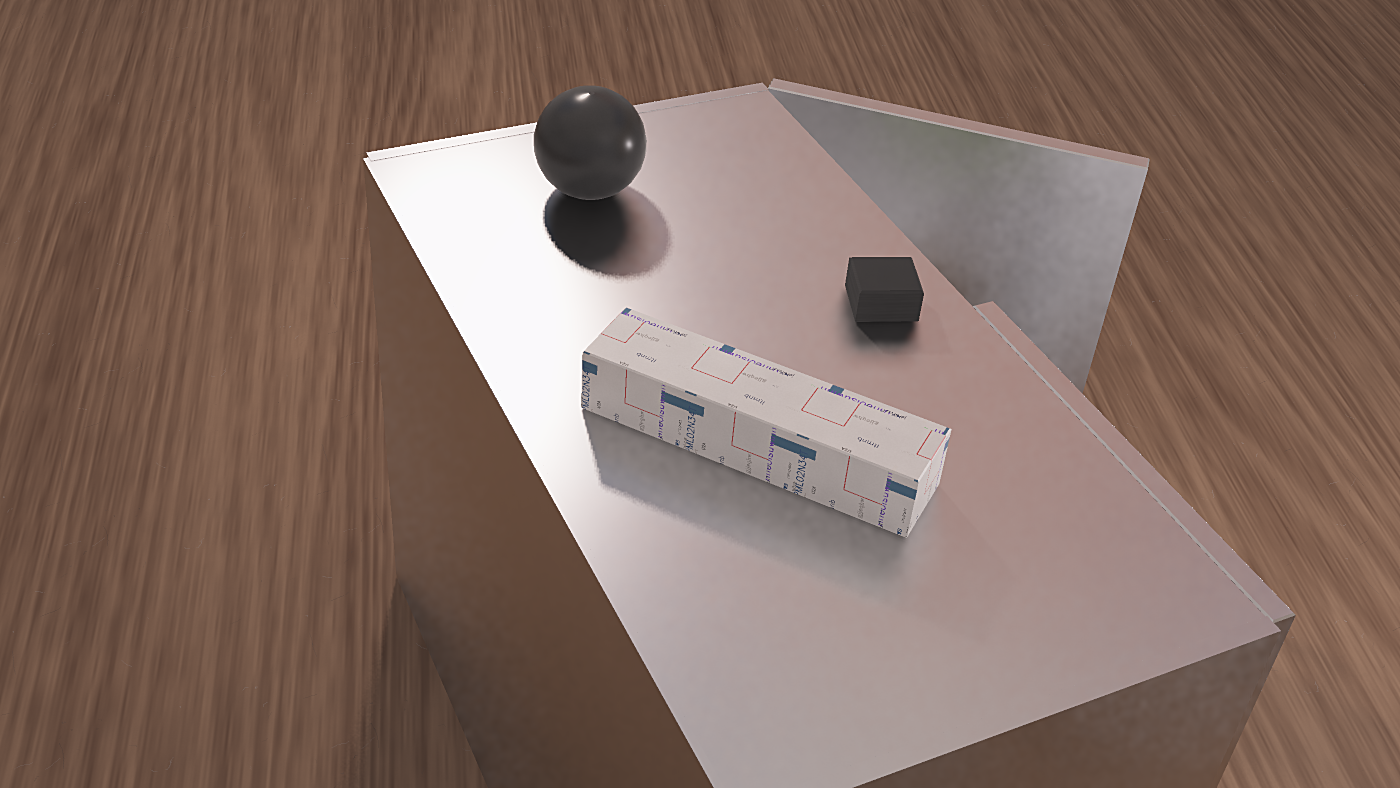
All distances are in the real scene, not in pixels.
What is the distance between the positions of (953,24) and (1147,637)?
138.3 centimetres

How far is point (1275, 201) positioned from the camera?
171.3 centimetres

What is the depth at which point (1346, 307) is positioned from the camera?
1.572 meters

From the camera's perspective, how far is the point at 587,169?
0.917 metres

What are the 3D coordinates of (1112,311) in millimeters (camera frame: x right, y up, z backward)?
(397, 79, -1540)

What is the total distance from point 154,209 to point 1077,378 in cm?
92.0

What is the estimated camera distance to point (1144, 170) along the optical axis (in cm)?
103.1

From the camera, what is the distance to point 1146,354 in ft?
4.895

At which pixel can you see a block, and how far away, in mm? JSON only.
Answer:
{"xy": [884, 289], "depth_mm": 872}

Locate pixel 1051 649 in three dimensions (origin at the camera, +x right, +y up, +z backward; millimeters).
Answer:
(156, -113, -710)

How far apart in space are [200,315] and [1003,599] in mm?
936

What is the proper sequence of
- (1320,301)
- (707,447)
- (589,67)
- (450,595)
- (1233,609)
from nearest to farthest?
(1233,609) < (707,447) < (450,595) < (1320,301) < (589,67)

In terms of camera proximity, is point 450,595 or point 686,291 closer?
point 686,291

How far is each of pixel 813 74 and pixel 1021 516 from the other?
1164 millimetres

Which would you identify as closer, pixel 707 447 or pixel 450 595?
pixel 707 447

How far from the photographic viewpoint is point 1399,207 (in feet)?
5.645

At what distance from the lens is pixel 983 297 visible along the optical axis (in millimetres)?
1128

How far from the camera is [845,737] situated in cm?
66.6
